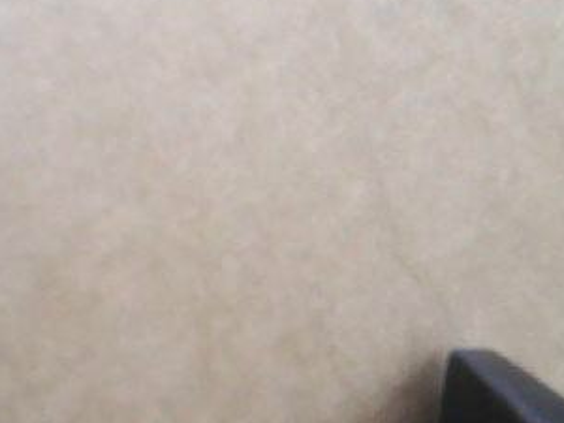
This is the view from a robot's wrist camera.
distance from camera to the point at (64,34), in inches? -> 3.6 in
Estimate the camera's range to the point at (94,294). Measure in inches. -> 3.7 in
Checking: how far is the point at (393,420) from my camera right now, in inches? -> 5.0 in
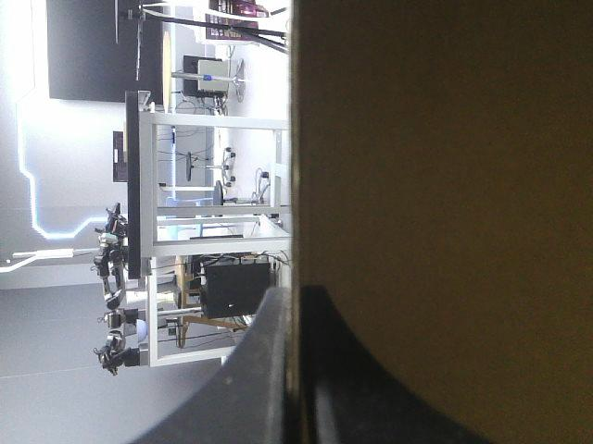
distance from camera to the point at (273,65), in inches? -> 138.9 in
Estimate the camera's range to the point at (276,326). Measure in inches. -> 3.7 in
Checking: how far is the point at (88,153) from my camera right now, in inches? -> 179.2 in
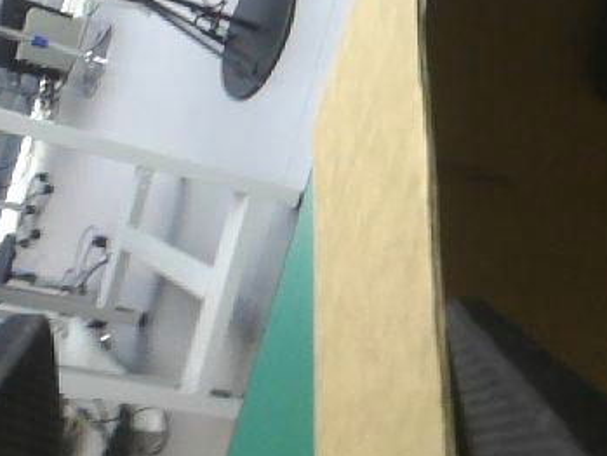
distance from camera to the point at (237,237), in inches? -> 90.5 in
Estimate the camera's range to the point at (166,67). Measure in inches. -> 139.5 in
Checking: how far is the point at (122,214) from my camera right now, in inches? -> 121.2 in
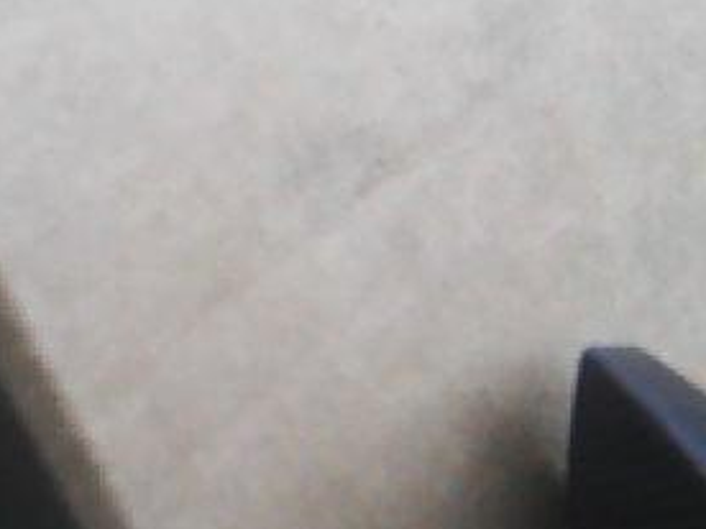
distance from camera to the point at (354,468), in inches? -> 4.6 in
Estimate the camera's range to the point at (699,320). Measure in inches. -> 6.3 in
Checking: how far is the point at (382,236) from my camera right now, in inches? -> 4.7 in
